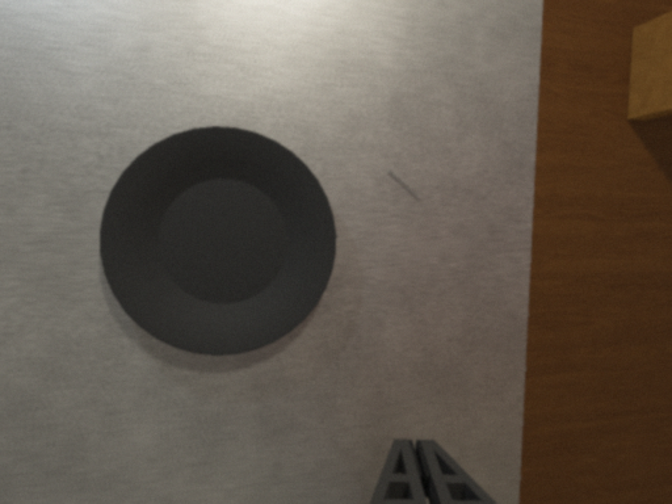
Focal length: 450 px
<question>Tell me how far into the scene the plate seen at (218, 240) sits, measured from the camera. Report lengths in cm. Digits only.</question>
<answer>40.9</answer>
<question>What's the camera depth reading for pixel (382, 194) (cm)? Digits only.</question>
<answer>45.2</answer>
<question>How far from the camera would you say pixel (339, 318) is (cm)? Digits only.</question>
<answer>44.9</answer>
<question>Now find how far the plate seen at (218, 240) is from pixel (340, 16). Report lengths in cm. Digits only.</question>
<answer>24.4</answer>
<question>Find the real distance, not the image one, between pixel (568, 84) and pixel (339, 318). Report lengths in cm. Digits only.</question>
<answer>121.5</answer>
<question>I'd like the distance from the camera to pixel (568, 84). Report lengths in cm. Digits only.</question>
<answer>129.6</answer>
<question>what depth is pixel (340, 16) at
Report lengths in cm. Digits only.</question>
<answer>42.7</answer>
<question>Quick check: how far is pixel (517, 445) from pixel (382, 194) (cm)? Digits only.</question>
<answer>33.4</answer>
